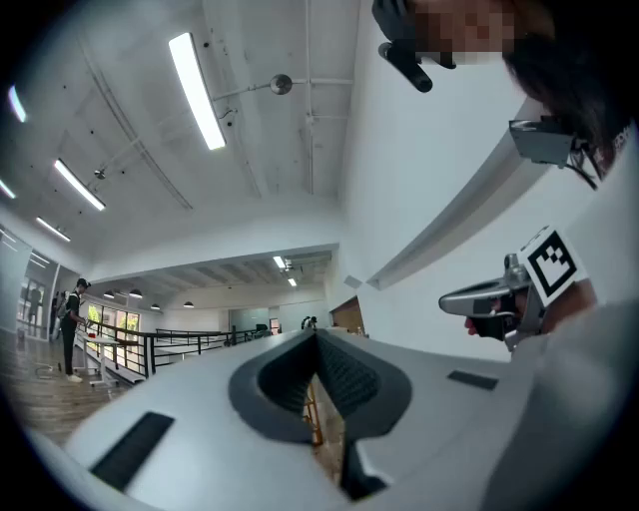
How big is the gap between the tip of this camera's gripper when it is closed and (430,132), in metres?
0.992

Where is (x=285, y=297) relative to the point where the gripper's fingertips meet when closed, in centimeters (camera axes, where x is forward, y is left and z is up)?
(640.5, 143.6, -185.5)

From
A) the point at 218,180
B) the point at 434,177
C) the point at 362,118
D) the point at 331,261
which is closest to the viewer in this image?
the point at 434,177

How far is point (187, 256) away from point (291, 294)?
4984 millimetres

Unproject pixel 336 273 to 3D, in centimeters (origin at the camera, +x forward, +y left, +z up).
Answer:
(373.2, -49.8, -46.9)

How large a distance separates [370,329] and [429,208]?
1.631 meters

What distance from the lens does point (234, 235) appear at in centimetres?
216.9

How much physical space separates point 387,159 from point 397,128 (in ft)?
0.790

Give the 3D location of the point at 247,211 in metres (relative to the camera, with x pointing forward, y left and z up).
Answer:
(2.346, 1.172, 0.744)

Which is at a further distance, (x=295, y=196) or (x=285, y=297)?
(x=285, y=297)

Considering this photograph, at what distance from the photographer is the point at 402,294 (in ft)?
4.244

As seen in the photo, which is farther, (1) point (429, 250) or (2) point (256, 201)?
(2) point (256, 201)

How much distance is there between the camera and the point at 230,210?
236.0 centimetres

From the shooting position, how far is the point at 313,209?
2.361 meters

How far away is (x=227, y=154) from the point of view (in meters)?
1.749

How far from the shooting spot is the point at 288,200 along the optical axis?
2.431 metres

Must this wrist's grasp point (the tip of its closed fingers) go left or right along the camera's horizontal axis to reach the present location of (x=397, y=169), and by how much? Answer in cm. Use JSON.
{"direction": "right", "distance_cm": 55.0}

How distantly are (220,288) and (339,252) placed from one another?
6625mm

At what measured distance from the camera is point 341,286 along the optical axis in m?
3.382

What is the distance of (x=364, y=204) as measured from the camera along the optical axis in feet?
4.950

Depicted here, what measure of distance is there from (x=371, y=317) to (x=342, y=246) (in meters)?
1.013

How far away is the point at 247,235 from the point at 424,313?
2.373 m

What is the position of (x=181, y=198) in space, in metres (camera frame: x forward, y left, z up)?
(2.102, 2.478, 1.048)

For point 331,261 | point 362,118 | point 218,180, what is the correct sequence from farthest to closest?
point 331,261 → point 218,180 → point 362,118

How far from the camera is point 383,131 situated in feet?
2.952

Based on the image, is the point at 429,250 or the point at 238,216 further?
the point at 238,216

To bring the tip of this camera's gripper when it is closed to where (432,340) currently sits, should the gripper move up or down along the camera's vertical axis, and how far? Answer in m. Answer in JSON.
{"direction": "down", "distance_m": 0.600}
